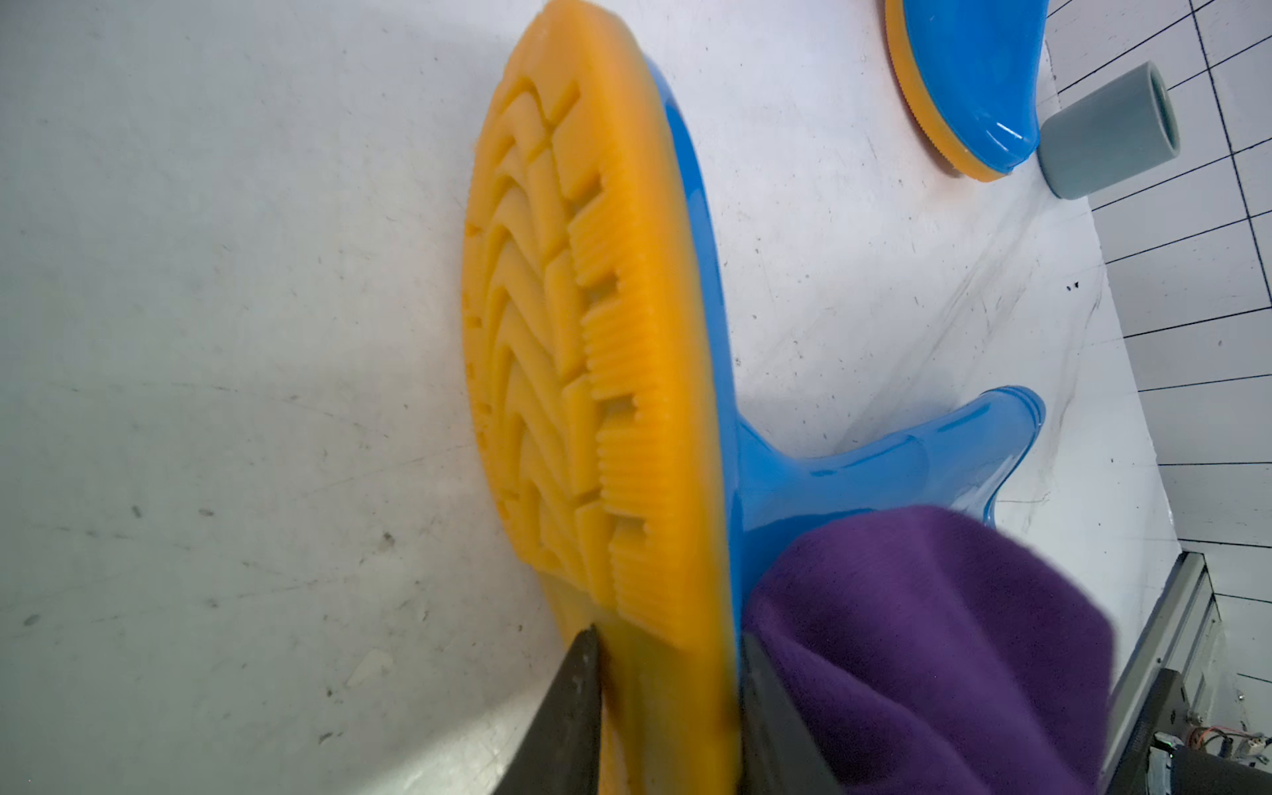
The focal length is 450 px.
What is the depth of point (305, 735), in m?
0.098
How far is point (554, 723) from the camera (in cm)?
7.1
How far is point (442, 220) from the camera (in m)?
0.127
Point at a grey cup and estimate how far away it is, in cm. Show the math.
Location: (1109, 130)
Edges: (1088, 94), (1125, 179)
Span in the image = √((1125 - 1088)² + (179 - 94)²) = 93 px
Physical span ≈ 7.3 cm
Depth = focal length · physical span / span in the image = 450 · 7.3 / 93 = 35.3 cm
